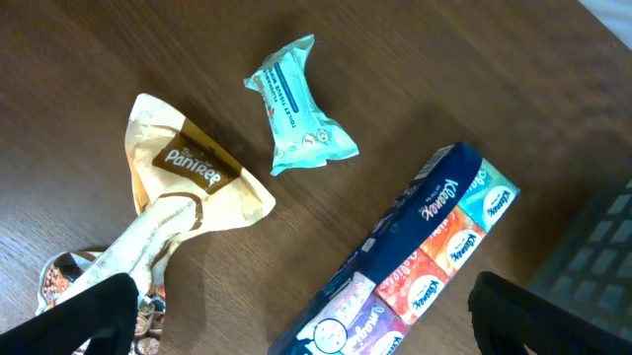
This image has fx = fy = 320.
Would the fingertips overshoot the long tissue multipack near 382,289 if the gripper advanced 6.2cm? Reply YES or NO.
NO
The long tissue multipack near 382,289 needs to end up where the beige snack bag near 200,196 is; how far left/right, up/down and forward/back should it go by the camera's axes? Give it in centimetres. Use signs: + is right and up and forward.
-15.2, +7.7, +0.5
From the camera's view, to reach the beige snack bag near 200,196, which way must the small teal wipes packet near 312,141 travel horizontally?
left
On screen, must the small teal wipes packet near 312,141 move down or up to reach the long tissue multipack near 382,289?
down
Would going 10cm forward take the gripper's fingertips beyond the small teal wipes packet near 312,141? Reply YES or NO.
NO
